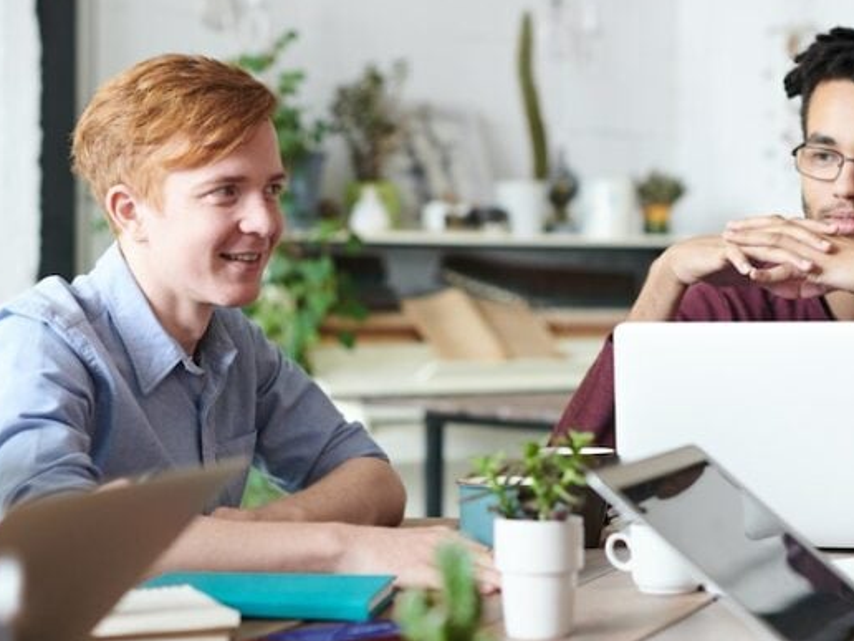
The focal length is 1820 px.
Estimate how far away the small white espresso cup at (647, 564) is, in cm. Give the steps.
Edge pixels: (620, 525), (691, 593)
True size ~ 9.9 cm
Size in pixels = sqrt((691 - 620)**2 + (593 - 525)**2) = 98 px
Distance from the camera = focal length * true size / size in pixels = 1820 * 9.9 / 98 = 183.9 cm
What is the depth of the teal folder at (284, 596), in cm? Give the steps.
Edge pixels: (143, 587), (395, 587)
True size ~ 23.3 cm
Size in pixels = 395 - 143 = 252 px
Distance from the camera = focal length * true size / size in pixels = 1820 * 23.3 / 252 = 168.3 cm
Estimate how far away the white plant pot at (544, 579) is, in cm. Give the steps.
Edge pixels: (538, 520), (538, 640)
True size ~ 10.8 cm
Size in pixels = 640 - 520 = 120 px
Distance from the camera = focal length * true size / size in pixels = 1820 * 10.8 / 120 = 163.8 cm
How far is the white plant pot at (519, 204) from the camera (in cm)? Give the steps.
Edge pixels: (522, 178), (522, 237)
True size ~ 17.9 cm
Size in pixels = 237 - 178 = 59 px
Distance from the camera = focal length * true size / size in pixels = 1820 * 17.9 / 59 = 552.2 cm
